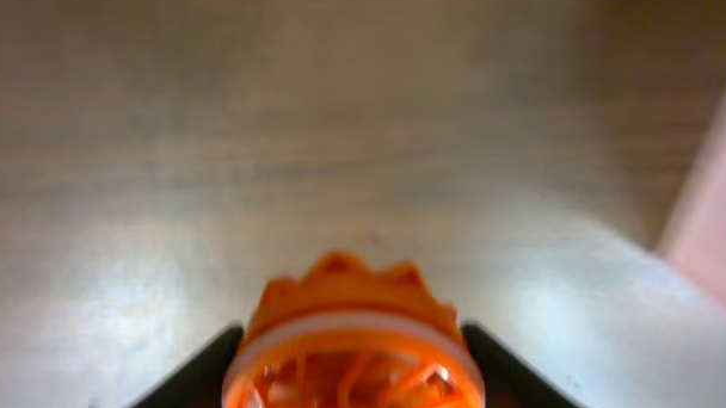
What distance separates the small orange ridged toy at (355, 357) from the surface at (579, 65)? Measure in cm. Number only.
13.3
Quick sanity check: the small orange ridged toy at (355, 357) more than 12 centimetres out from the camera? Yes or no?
No.
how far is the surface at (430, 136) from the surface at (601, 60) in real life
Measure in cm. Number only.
6.7
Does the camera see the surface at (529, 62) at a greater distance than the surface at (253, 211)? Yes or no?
No.
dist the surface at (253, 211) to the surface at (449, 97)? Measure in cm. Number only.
9.3
